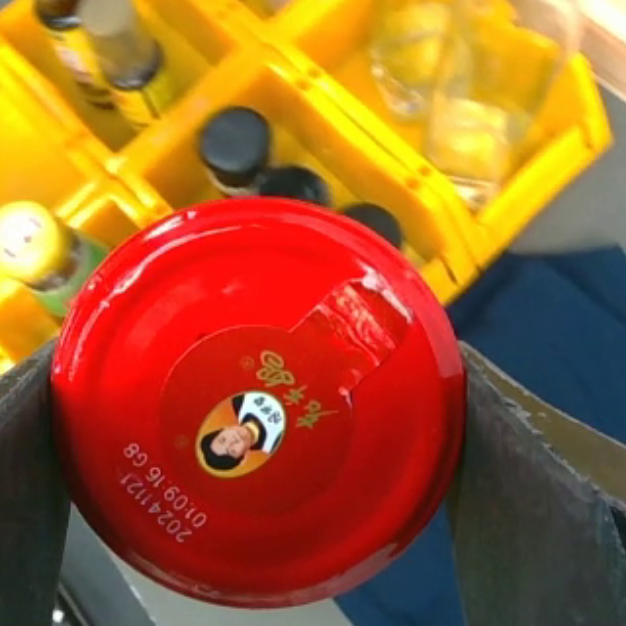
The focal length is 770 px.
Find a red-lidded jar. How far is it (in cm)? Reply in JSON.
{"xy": [257, 372], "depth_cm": 11.4}
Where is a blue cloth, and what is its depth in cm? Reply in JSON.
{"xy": [570, 323], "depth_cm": 44.3}
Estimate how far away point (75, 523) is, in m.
0.474
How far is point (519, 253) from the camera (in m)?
0.478
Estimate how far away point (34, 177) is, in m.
0.528
